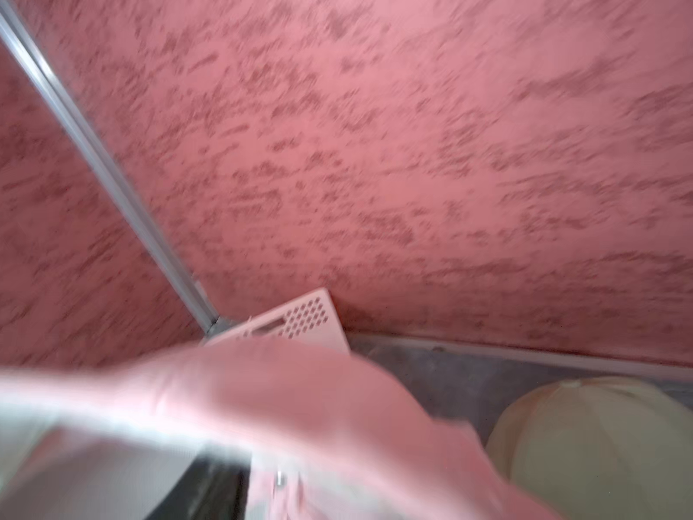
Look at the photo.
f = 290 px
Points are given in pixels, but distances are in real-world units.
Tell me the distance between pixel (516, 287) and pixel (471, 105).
22.9 centimetres.
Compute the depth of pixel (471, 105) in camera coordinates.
30.8 centimetres.
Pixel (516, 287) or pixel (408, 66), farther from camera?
Pixel (516, 287).
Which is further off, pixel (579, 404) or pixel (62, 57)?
Pixel (62, 57).
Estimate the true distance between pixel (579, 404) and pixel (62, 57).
84.4 centimetres.
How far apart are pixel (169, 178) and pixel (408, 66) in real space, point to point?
47.0 centimetres.
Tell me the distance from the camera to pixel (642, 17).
24.2 centimetres.
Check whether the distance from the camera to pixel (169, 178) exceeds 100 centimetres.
No.
